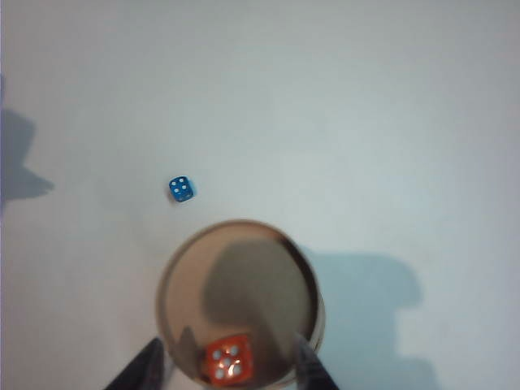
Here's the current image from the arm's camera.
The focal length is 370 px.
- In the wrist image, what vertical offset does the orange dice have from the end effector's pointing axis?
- 2.4 centimeters down
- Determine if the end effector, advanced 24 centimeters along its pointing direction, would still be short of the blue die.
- No
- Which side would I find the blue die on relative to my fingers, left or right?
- Left
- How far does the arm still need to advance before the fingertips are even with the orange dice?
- Approximately 1.1 centimeters
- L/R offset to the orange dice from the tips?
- 0.3 centimeters left
